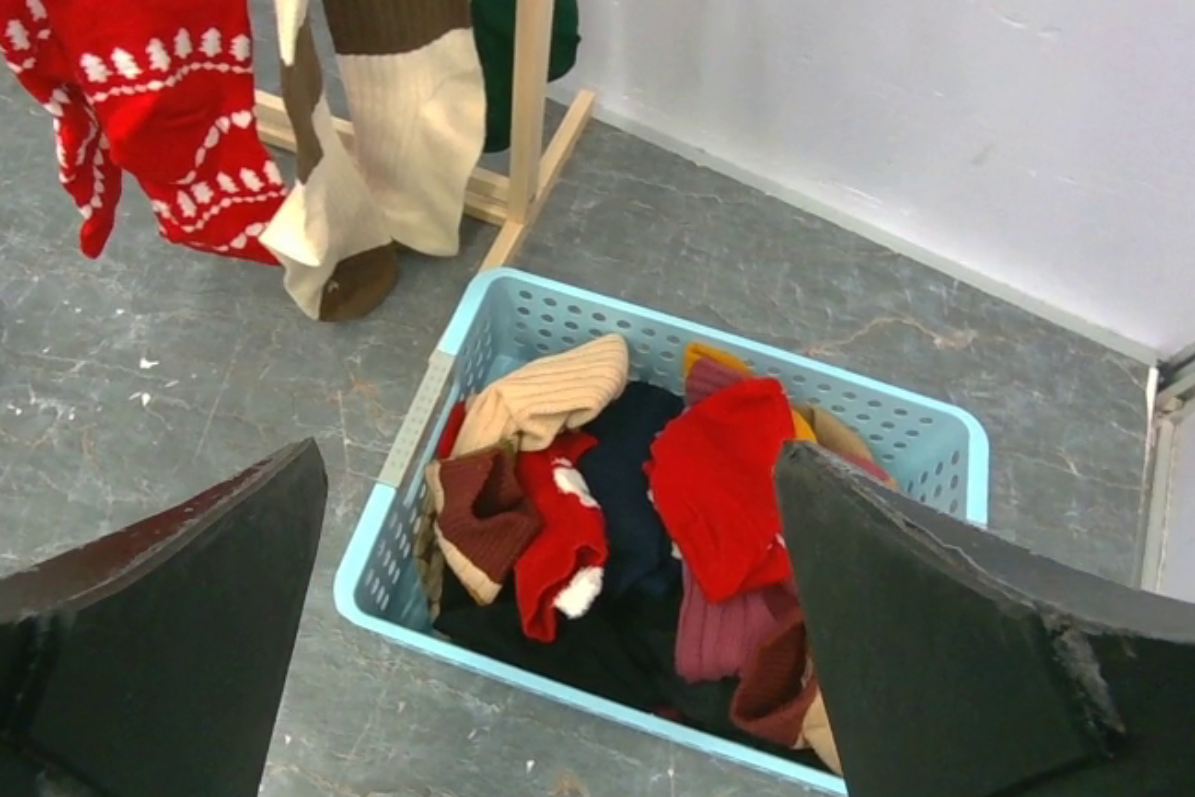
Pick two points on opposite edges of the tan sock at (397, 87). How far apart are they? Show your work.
Actual span ≈ 7.1 cm
Edges: (346, 93), (482, 79)
Span in the image = √((482 − 346)² + (93 − 79)²) = 137 px
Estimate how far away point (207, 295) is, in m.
0.53
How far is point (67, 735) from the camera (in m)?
0.07
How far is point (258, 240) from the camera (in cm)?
42.9
